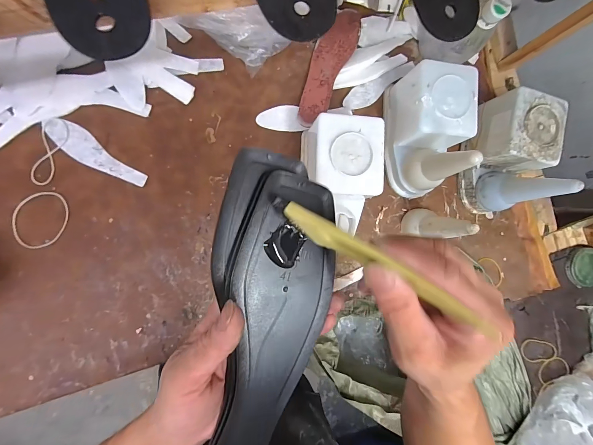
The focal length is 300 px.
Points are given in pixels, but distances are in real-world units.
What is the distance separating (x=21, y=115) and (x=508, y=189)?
768 mm

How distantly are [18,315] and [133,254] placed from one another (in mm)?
176

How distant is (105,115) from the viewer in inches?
18.55

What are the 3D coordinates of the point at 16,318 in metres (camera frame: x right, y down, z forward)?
(-0.414, 0.142, 0.464)

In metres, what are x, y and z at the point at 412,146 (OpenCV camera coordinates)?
(0.186, -0.123, 0.469)

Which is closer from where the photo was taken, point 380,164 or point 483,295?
point 483,295

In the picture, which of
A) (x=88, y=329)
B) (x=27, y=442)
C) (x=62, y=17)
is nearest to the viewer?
(x=62, y=17)

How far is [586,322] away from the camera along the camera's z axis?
600 mm

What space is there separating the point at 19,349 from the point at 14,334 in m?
0.024

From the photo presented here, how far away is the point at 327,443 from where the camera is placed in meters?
0.557

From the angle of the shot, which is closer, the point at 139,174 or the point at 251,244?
the point at 251,244

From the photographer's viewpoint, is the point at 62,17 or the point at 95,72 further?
the point at 95,72

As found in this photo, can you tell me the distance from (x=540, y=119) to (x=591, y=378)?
0.504 meters

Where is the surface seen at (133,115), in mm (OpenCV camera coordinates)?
(-258, -171, 477)

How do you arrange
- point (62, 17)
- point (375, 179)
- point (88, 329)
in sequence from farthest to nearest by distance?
1. point (88, 329)
2. point (375, 179)
3. point (62, 17)

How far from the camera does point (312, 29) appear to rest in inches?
6.97

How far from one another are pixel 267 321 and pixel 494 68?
0.671 meters

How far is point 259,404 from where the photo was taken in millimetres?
229

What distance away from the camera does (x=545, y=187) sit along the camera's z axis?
43.3 cm

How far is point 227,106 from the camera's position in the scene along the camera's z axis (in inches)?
19.68

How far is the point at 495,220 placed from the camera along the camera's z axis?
57.3 cm

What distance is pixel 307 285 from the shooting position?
0.220m

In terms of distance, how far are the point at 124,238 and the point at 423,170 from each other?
0.488 metres
